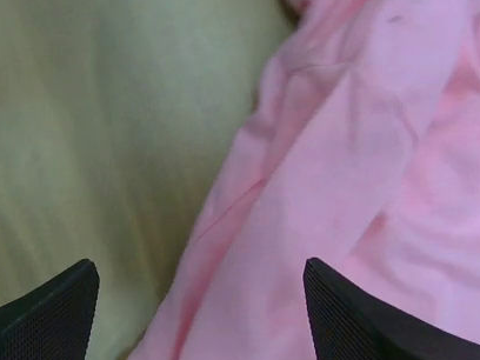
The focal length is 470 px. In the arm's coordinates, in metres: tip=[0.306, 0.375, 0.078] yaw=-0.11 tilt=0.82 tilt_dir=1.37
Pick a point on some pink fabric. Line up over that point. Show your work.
Pink fabric: at (410, 153)
Where the gripper would land: (191, 244)
Offset right in the image ≈ 0.096 m
Offset up in the image ≈ 0.040 m
Image right, in the arm's axes = (cos(yaw), sin(yaw)) = (cos(-0.11), sin(-0.11)) = (0.994, -0.110)
Image up, in the arm's axes = (-sin(yaw), cos(yaw)) = (0.110, 0.994)
Move = offset right × image right + offset up × image up = 0.096 × (0.994, -0.110) + 0.040 × (0.110, 0.994) = (0.100, 0.029) m
Goal = tip + move = (0.306, 0.375) + (0.100, 0.029) = (0.406, 0.404) m
Distance to move = √(0.100² + 0.029²) = 0.104 m
Lined up before the move (within 0.02 m)? 0.104 ≥ 0.02, so no
